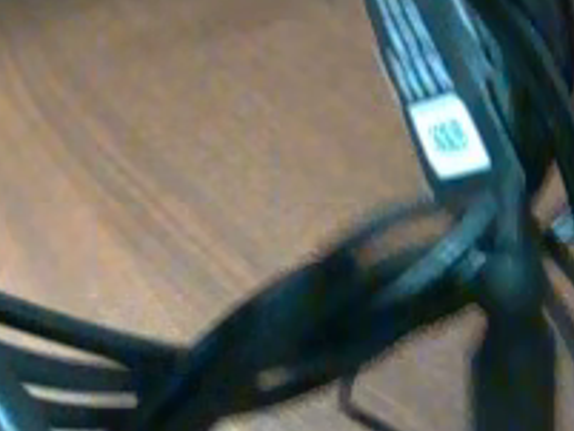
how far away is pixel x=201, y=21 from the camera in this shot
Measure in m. Its depth is about 0.533 meters.
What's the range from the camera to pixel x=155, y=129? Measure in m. 0.495 meters or so.
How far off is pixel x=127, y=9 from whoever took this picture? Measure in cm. Approximately 57.5 centimeters.
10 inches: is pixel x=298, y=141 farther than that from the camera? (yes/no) yes
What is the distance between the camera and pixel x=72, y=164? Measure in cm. Approximately 50.9 centimeters.
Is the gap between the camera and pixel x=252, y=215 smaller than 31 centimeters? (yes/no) no
